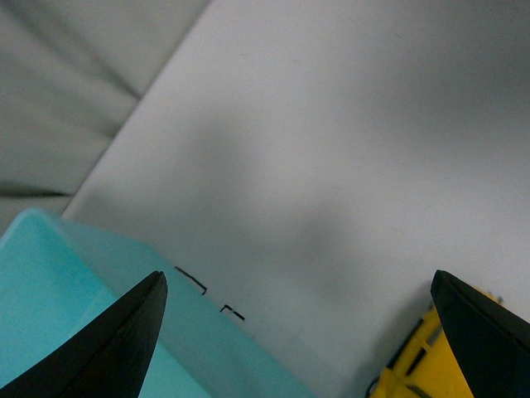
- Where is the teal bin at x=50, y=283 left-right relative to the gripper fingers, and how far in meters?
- Left: 0.158 meters
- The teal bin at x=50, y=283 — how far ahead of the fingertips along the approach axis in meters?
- Approx. 0.093 meters
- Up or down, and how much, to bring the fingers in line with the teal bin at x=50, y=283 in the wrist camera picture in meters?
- Down: 0.092 meters
